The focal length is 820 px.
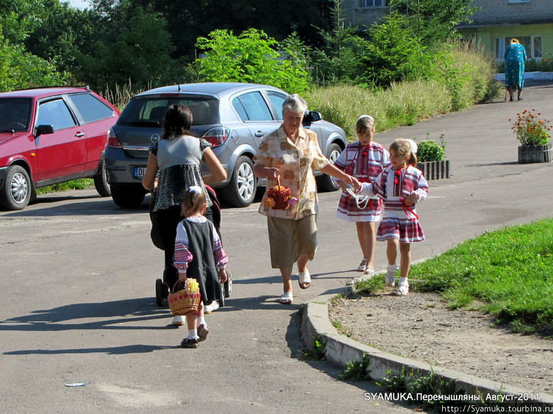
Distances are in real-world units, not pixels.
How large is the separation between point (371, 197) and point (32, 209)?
303 inches

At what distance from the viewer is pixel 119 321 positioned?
22.9 feet

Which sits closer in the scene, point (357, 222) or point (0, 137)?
point (357, 222)

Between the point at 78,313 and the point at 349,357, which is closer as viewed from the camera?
the point at 349,357

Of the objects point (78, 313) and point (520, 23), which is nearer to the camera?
point (78, 313)

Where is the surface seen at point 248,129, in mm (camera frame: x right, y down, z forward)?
(-430, -1218, 12852)

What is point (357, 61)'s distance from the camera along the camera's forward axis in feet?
98.8

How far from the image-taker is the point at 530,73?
4365 centimetres

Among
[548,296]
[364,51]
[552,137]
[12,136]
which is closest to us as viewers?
[548,296]

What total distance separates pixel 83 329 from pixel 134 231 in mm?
4541

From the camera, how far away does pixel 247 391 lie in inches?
203

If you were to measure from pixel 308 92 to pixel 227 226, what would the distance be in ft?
47.9

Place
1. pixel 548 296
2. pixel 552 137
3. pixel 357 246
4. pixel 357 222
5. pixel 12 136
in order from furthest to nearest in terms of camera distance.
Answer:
pixel 552 137
pixel 12 136
pixel 357 246
pixel 357 222
pixel 548 296

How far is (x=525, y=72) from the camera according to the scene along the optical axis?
146 feet

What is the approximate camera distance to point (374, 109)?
24.6 m

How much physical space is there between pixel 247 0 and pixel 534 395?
49803mm

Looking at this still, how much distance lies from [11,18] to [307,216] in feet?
108

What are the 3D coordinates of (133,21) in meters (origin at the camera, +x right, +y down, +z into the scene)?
(-7.82, -10.16, 45.03)

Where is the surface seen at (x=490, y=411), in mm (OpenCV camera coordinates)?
(1161, 1115, 4472)

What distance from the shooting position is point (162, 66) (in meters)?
44.0

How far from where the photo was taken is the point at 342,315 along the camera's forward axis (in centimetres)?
665

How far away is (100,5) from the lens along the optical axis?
63974 millimetres

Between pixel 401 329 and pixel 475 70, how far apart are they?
26.7 metres
